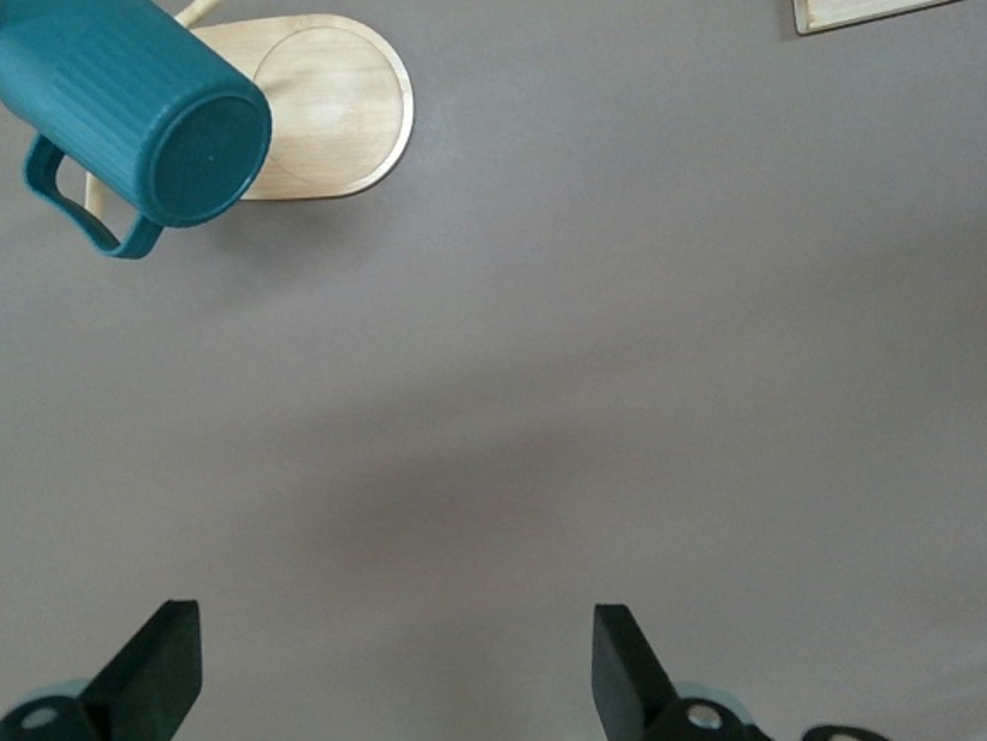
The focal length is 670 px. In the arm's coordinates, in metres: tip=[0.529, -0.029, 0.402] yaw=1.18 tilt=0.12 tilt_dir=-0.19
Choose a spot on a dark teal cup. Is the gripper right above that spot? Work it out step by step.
Dark teal cup: pixel (121, 91)
Going straight down, the gripper lands at: (417, 337)
Error right in the picture ≈ -0.113 m
Error up in the picture ≈ 0.149 m
Picture right, in the arm's axes = (cos(yaw), sin(yaw)) = (cos(1.18), sin(1.18)) = (0.381, 0.925)
Picture up, in the arm's axes = (-sin(yaw), cos(yaw)) = (-0.925, 0.381)
Move = error right * picture right + error up * picture up = -0.113 * (0.381, 0.925) + 0.149 * (-0.925, 0.381) = (-0.181, -0.048) m
New position = tip + move = (0.529, -0.029) + (-0.181, -0.048) = (0.348, -0.077) m
Distance to move = sqrt((-0.181)^2 + (-0.048)^2) = 0.187 m
Lined up (within 0.02 m)? 0.187 >= 0.02, so no
